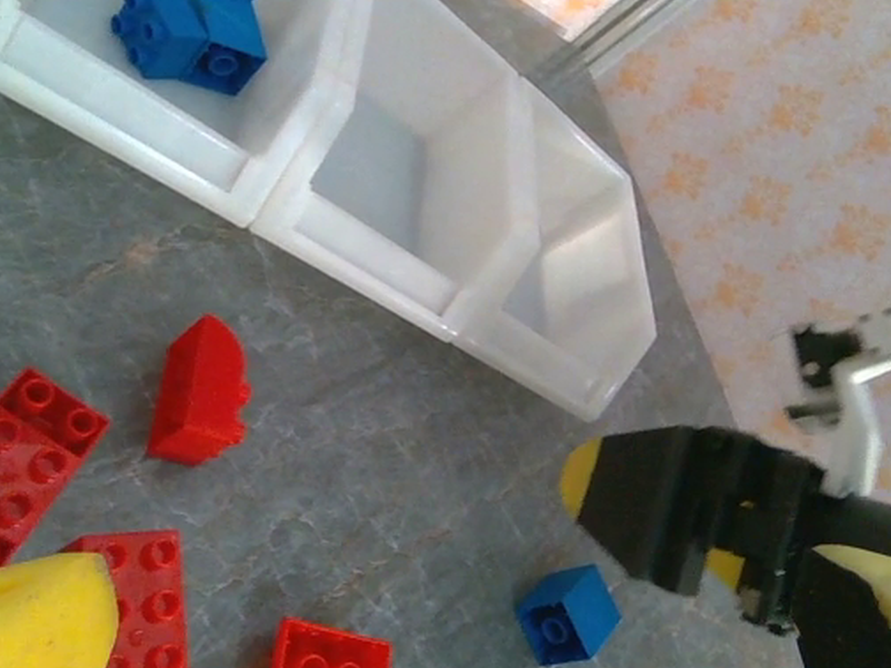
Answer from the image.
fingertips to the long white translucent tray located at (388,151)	37 centimetres
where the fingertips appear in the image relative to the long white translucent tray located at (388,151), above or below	below
